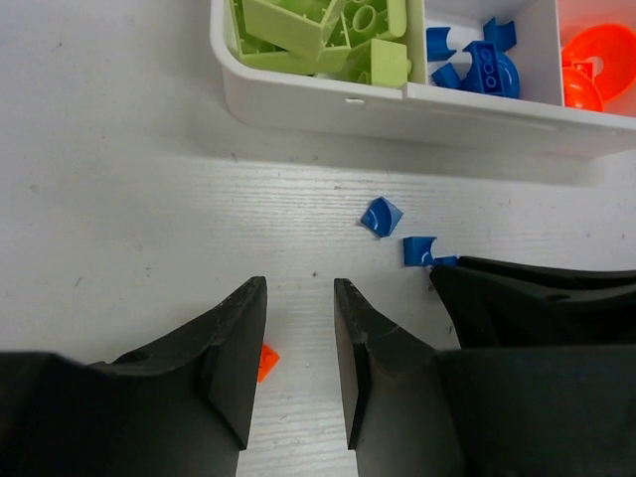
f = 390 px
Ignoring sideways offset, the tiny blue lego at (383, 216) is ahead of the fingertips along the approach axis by 0.064 m.
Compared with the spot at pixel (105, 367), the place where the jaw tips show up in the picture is higher.
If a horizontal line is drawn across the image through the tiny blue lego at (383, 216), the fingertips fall below it.
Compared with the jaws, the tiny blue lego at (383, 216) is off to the right.
